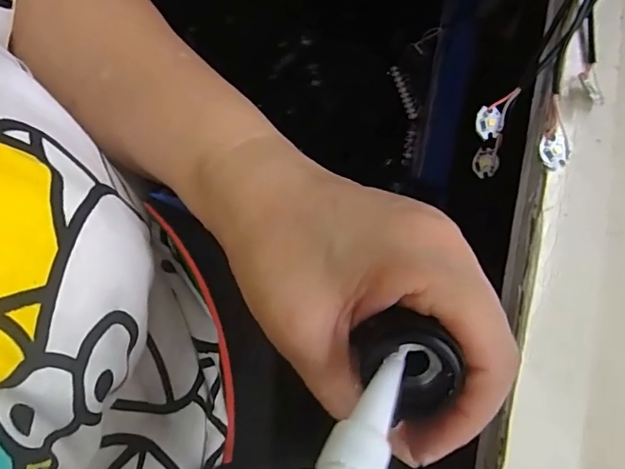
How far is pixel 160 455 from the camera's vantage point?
0.212m

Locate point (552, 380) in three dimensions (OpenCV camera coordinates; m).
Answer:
(0.094, 0.057, 0.197)

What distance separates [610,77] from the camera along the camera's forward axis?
224mm

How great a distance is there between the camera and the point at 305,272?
0.149 metres

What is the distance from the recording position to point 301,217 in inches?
6.00

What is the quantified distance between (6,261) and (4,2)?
0.441 feet

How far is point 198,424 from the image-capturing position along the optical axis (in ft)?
0.778

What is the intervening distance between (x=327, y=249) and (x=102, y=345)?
3.16 inches

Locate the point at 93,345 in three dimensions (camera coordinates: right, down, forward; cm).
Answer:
(-6.9, 3.5, 16.0)

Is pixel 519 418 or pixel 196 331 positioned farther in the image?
pixel 196 331

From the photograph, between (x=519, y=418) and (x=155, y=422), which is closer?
(x=519, y=418)

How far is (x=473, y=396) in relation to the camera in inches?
5.55

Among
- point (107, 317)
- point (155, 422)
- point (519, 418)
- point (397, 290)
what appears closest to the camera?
point (397, 290)

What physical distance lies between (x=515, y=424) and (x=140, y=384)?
0.153m

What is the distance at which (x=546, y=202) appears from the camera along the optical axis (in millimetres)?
208

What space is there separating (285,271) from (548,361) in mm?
119

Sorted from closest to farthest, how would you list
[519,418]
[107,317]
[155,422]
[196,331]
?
[107,317]
[519,418]
[155,422]
[196,331]

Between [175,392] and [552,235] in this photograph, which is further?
[175,392]

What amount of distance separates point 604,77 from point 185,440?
24.8 centimetres

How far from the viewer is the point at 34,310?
0.149 meters

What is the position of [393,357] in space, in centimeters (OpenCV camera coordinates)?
(2.3, 3.4, 14.0)

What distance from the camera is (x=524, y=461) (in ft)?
0.611
